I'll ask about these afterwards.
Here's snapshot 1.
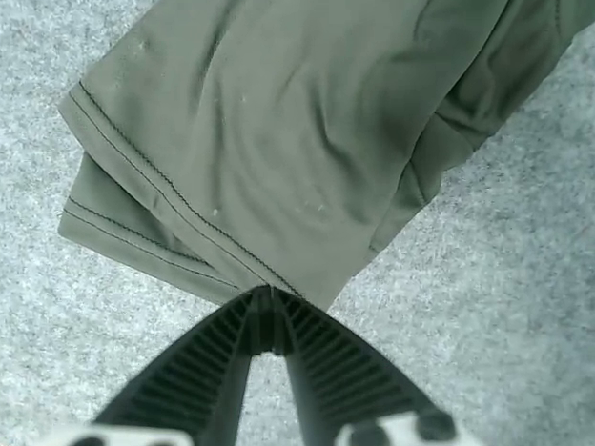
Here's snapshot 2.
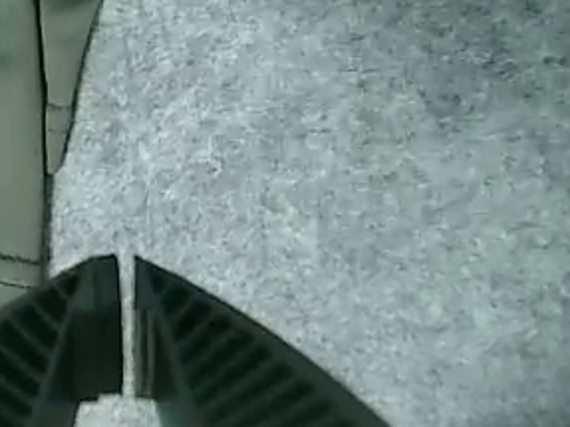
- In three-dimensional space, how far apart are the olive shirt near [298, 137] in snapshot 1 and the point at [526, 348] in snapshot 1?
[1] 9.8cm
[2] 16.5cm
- 2
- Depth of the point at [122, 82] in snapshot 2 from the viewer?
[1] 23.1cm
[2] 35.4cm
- 1
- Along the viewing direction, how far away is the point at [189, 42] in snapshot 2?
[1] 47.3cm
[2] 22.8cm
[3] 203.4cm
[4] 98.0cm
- 2
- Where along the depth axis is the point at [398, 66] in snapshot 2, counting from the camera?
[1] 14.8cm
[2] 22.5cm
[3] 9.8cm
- 2
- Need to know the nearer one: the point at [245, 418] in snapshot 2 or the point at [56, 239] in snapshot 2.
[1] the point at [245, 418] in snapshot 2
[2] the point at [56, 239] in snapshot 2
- 1
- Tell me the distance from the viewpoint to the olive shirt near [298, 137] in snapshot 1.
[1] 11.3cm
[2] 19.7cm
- 2
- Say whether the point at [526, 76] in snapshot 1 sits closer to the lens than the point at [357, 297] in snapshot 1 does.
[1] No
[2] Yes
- 2
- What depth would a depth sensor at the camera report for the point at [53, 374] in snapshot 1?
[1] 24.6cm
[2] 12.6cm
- 1
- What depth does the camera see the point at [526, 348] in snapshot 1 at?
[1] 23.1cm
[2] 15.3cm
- 1
